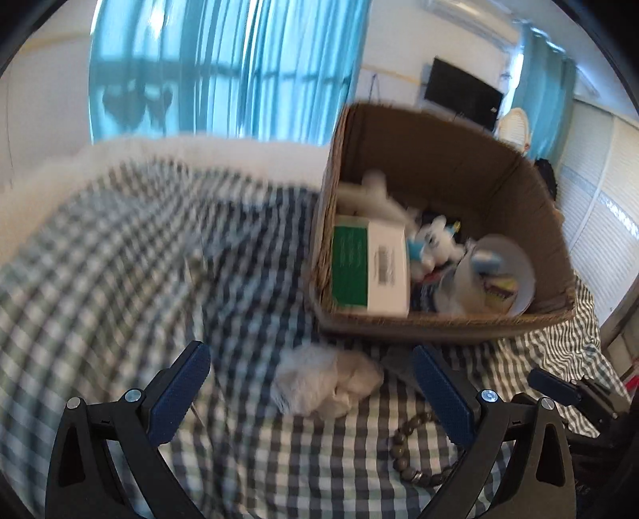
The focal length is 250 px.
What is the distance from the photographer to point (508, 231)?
10.30 inches

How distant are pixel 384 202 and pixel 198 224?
22.9cm

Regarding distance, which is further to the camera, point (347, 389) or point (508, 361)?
point (508, 361)

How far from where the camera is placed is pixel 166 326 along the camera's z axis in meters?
0.186

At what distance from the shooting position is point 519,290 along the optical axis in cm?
18.2

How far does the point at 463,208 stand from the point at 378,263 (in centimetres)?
23.9

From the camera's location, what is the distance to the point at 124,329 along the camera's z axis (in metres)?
0.154

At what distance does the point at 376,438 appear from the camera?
0.163m

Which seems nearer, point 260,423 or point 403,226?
point 260,423

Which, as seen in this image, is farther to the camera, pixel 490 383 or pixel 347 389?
pixel 490 383

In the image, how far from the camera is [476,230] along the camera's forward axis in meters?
0.316

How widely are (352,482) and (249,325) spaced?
0.572 feet

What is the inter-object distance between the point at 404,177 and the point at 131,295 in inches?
13.89

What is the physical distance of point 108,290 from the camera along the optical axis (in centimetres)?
14.0

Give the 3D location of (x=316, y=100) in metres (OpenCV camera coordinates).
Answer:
(0.046, -1.483, 1.723)

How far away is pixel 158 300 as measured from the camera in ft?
0.649

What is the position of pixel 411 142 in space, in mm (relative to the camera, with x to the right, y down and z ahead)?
(123, -160, 250)

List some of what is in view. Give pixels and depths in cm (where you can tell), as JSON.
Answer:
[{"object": "checked cloth", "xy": [119, 260], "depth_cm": 16.4}, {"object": "bead bracelet", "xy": [411, 455]}, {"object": "small plush toy", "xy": [431, 244], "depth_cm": 23.0}, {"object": "cardboard box", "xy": [447, 319], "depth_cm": 14.5}, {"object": "crumpled white tissue", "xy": [328, 379], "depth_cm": 17.5}, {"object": "green-and-white carton", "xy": [368, 268], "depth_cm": 21.5}]
